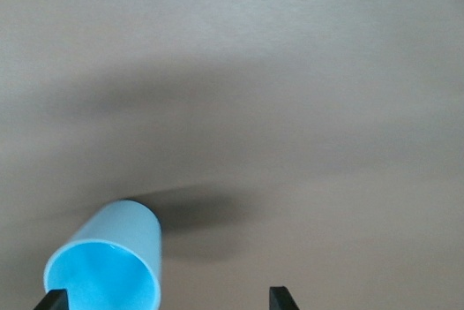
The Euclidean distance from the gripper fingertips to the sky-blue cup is 13 centimetres.
